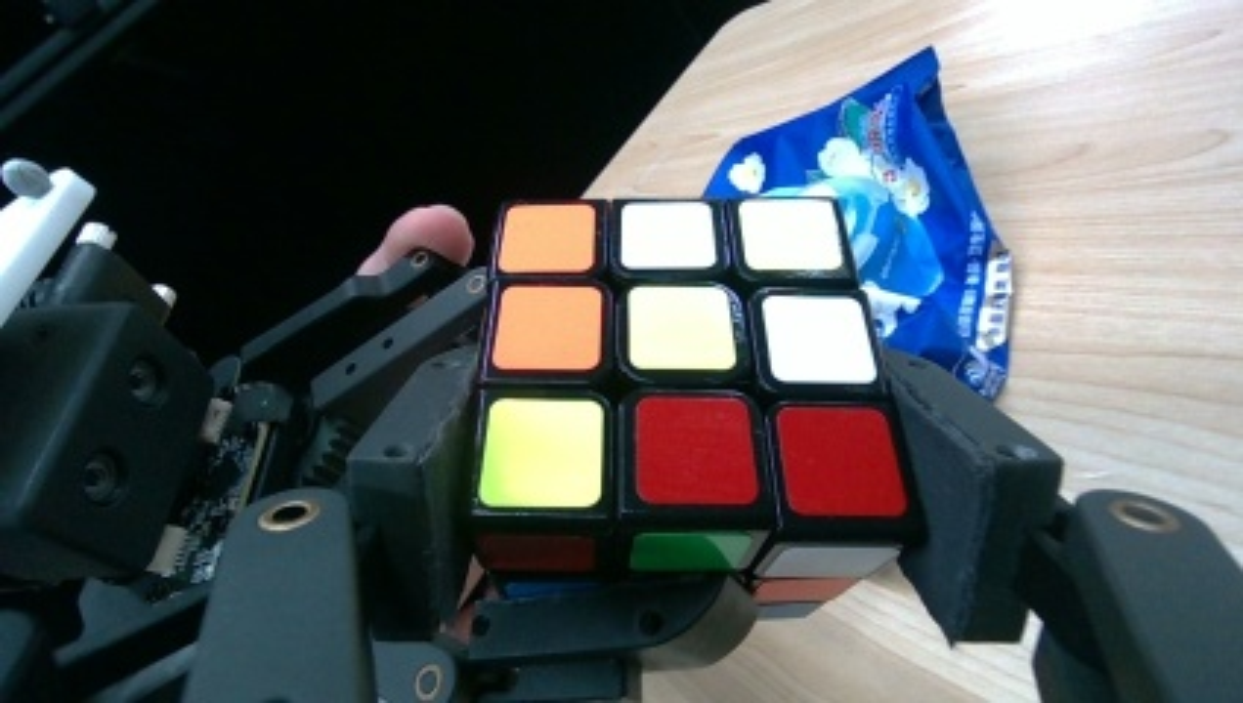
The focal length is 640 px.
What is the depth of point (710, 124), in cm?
48.9
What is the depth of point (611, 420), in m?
0.084
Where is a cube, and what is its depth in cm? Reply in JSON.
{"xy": [681, 364], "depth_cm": 8.8}
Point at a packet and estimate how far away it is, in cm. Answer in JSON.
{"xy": [895, 206], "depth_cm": 26.2}
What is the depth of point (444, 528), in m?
0.072
